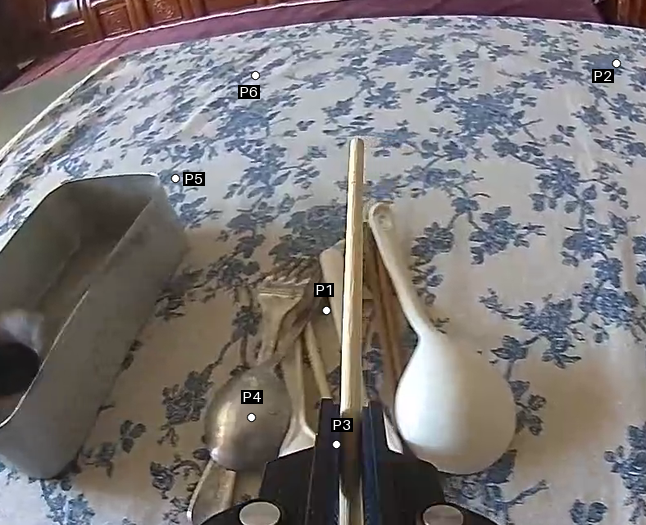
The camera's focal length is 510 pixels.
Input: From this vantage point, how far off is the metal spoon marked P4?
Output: The metal spoon marked P4 sits about 234mm away.
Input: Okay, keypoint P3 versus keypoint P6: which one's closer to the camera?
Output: Keypoint P3, I think.
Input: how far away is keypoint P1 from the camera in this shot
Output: Depth: 281mm.
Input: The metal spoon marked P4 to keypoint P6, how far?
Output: I get 451mm.
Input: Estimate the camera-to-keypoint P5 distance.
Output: Around 429mm.
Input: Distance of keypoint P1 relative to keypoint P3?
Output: Somewhere around 183mm.
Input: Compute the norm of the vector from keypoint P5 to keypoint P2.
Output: Around 470mm.
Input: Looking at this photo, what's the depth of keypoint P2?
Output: 453mm or so.
